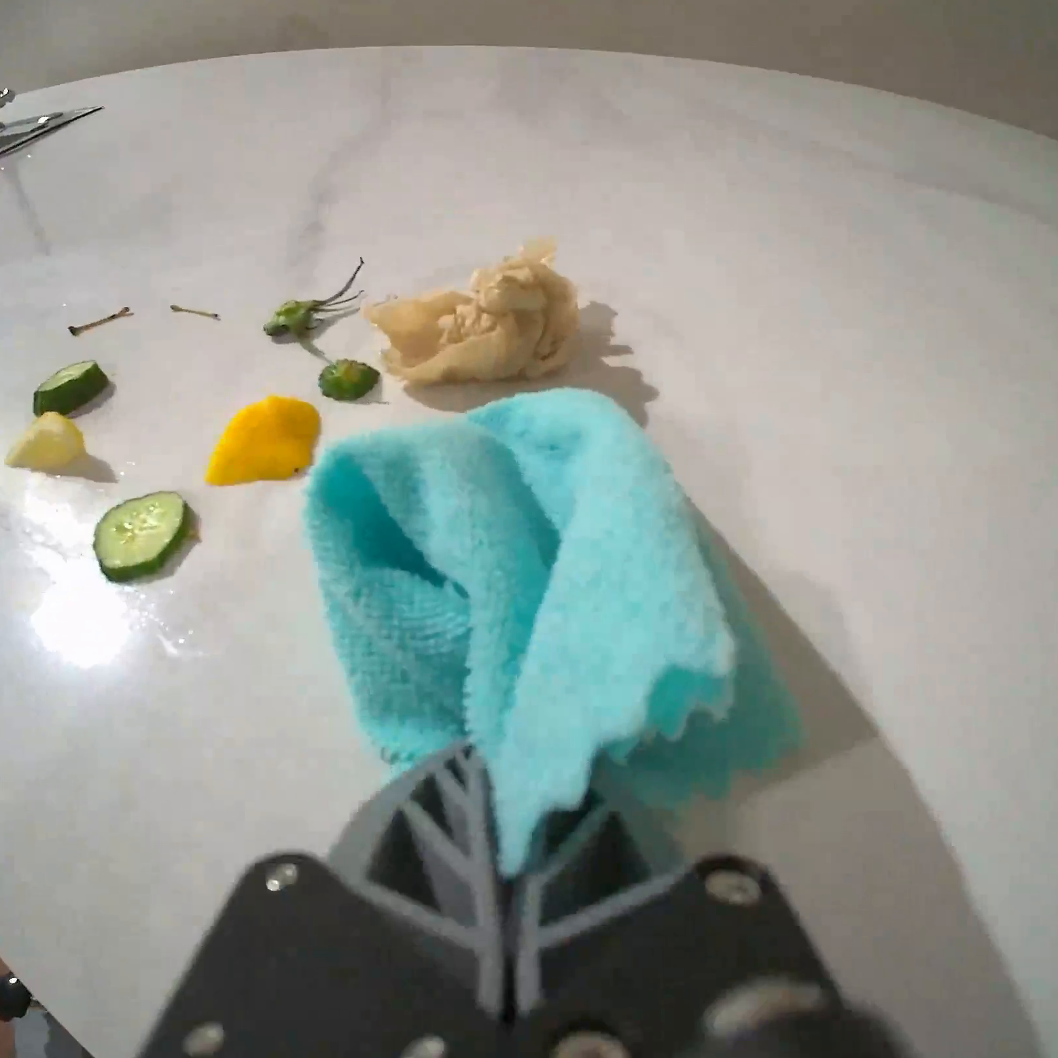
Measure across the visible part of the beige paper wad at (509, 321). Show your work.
Physical size: about 6.7 cm
Endpoints: (387, 369), (577, 295)
Apparent size = sqrt((577 - 387)^2 + (369 - 295)^2) = 204 px
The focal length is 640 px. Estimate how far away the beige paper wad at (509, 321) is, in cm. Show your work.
Depth = focal length * physical size / apparent size = 640 * 6.7 / 204 = 21.0 cm
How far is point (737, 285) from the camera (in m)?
0.256
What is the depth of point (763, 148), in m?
0.386
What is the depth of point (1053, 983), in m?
0.092
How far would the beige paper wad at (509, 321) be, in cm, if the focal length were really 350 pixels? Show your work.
Depth = focal length * physical size / apparent size = 350 * 6.7 / 204 = 11.5 cm
